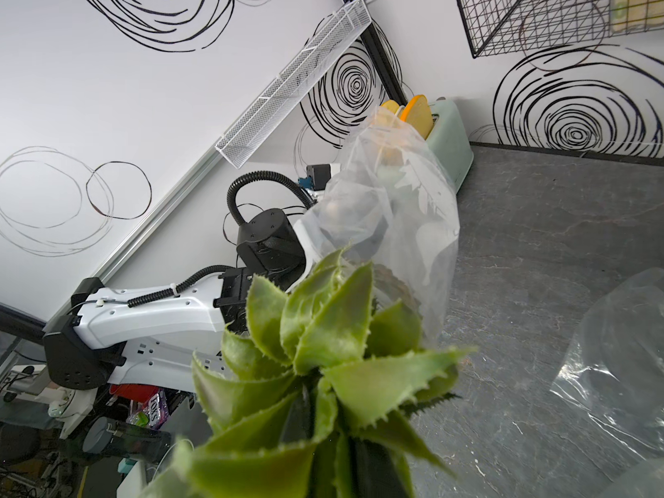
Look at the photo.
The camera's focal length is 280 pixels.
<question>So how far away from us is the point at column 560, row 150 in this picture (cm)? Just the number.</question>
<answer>59.5</answer>
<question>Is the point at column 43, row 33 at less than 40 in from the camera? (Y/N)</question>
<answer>Y.</answer>
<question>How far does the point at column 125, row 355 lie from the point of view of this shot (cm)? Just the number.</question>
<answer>40.7</answer>
